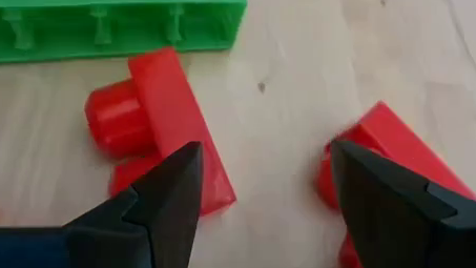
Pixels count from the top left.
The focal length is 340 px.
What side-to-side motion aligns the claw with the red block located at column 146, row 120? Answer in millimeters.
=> Left by 41 mm.
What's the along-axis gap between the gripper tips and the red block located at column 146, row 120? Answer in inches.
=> Roughly 0.6 in.
